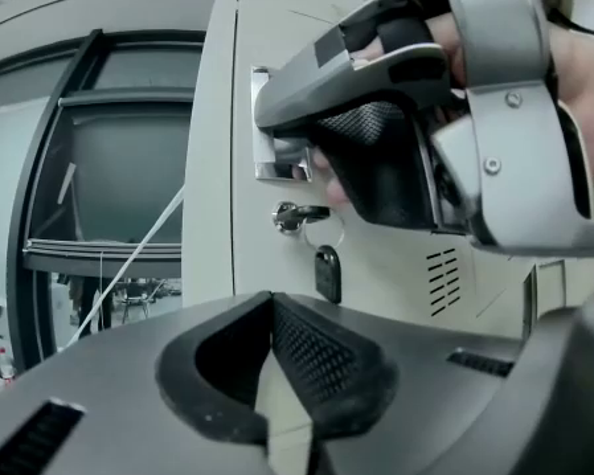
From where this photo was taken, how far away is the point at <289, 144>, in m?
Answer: 0.143 m
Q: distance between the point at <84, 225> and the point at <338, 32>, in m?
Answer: 1.318 m
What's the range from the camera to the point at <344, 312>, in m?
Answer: 0.077 m
